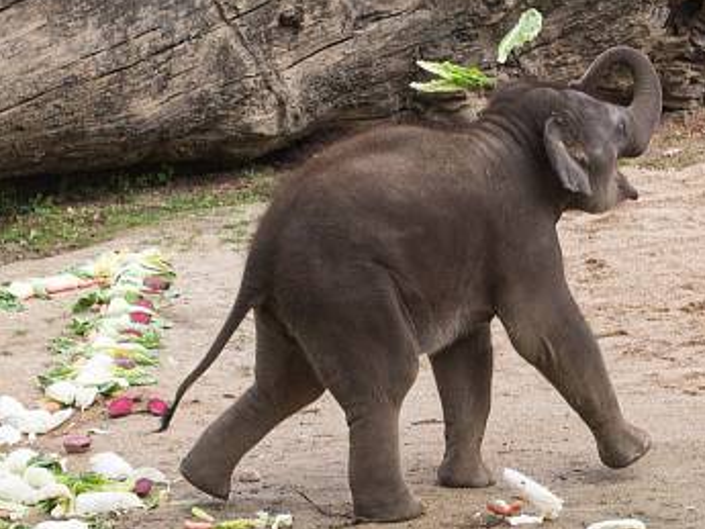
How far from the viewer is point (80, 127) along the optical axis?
25.8 meters

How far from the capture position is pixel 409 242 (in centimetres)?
1586

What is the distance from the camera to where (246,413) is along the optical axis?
1635 centimetres

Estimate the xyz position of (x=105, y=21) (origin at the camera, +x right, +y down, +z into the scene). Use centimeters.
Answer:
(-138, -136, 2555)

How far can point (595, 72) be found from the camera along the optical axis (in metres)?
17.6

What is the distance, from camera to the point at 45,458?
57.4 ft

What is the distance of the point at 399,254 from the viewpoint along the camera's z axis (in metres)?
15.8

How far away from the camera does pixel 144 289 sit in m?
22.9

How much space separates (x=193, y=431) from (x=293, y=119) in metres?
8.64

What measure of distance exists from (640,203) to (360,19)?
230 cm

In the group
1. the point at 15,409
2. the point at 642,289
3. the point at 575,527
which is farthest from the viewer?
the point at 642,289

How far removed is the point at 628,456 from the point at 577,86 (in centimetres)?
172

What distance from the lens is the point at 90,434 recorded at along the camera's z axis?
18634mm

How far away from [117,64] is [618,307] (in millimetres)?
4372

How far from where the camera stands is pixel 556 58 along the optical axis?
28.8 metres

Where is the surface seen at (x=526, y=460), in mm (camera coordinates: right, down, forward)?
(677, 764, 17723)

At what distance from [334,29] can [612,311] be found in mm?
5366

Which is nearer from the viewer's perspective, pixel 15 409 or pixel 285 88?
pixel 15 409

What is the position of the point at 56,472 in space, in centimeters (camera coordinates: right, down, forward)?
(-111, 78, 1710)

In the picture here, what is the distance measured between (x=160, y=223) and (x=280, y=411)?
30.8 feet

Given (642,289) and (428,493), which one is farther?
(642,289)

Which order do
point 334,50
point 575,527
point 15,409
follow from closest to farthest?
point 575,527
point 15,409
point 334,50
